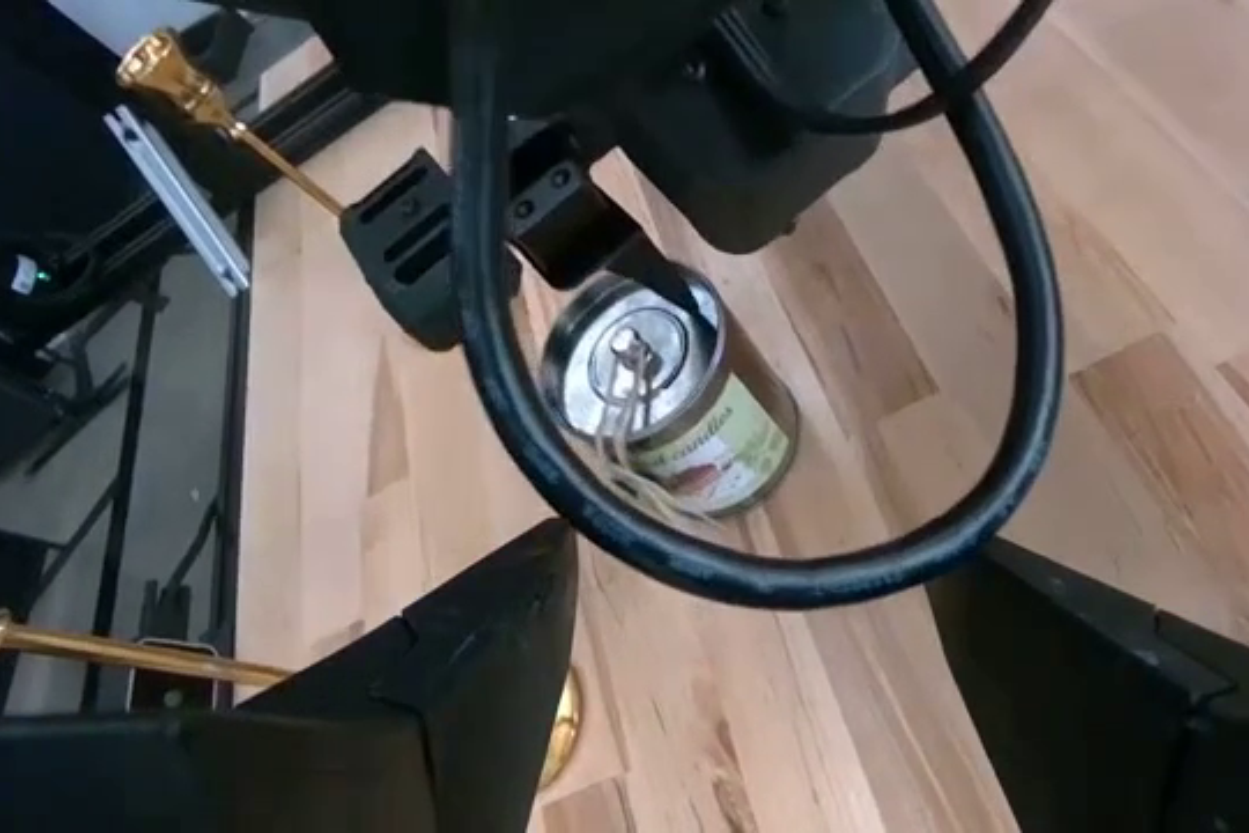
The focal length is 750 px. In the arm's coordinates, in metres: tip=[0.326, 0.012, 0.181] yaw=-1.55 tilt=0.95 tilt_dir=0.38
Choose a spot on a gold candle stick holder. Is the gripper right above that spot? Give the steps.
Gold candle stick holder: at (158, 70)
Going straight down, the gripper lands at: (971, 709)
Gap right in the picture: about -0.252 m
Gap up in the picture: about 0.238 m
Picture right, in the arm's axes = (cos(yaw), sin(yaw)) = (cos(-1.55), sin(-1.55)) = (0.021, -1.000)
Picture up, in the arm's axes = (-sin(yaw), cos(yaw)) = (1.000, 0.021)
Move = gap right * picture right + gap up * picture up = -0.252 * (0.021, -1.000) + 0.238 * (1.000, 0.021) = (0.233, 0.257) m
Goal = tip + move = (0.326, 0.012) + (0.233, 0.257) = (0.559, 0.269) m
Distance to move = sqrt(0.233^2 + 0.257^2) = 0.347 m
Lined up (within 0.02 m)? 0.347 >= 0.02, so no
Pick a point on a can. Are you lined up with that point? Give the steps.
Can: at (637, 359)
Going straight down, the gripper lands at: (971, 709)
Gap right in the picture: about -0.082 m
Gap up in the picture: about 0.111 m
Picture right, in the arm's axes = (cos(yaw), sin(yaw)) = (cos(-1.55), sin(-1.55)) = (0.021, -1.000)
Picture up, in the arm's axes = (-sin(yaw), cos(yaw)) = (1.000, 0.021)
Move = gap right * picture right + gap up * picture up = -0.082 * (0.021, -1.000) + 0.111 * (1.000, 0.021) = (0.109, 0.084) m
Goal = tip + move = (0.326, 0.012) + (0.109, 0.084) = (0.435, 0.096) m
Distance to move = sqrt(0.109^2 + 0.084^2) = 0.138 m
Lined up (within 0.02 m)? 0.138 >= 0.02, so no
